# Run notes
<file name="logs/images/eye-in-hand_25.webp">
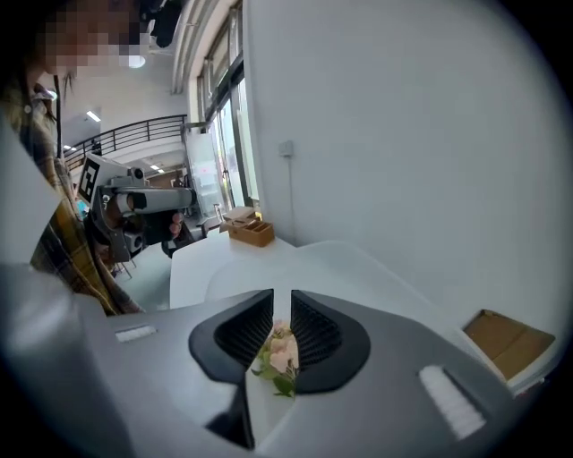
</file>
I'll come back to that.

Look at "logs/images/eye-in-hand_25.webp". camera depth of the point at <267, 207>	114.5 centimeters
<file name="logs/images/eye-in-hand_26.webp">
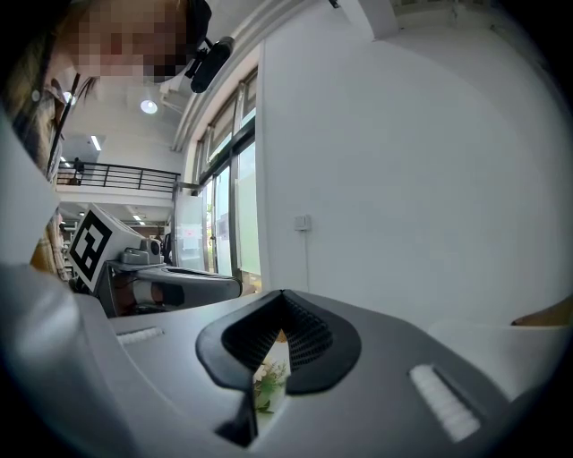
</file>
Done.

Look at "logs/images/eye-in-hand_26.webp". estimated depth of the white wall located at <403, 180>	44.5 centimeters
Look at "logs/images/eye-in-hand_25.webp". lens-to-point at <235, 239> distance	84.4 centimeters
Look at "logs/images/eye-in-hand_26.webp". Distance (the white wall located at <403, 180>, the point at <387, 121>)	30.6 centimeters
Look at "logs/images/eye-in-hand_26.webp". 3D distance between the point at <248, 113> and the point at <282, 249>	242.2 centimeters
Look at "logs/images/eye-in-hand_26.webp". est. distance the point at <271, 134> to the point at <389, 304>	132.3 centimeters
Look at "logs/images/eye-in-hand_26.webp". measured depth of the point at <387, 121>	45.6 centimeters
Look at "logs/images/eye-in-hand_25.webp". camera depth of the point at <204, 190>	326.5 centimeters
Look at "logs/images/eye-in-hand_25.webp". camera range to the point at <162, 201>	12.4 centimeters
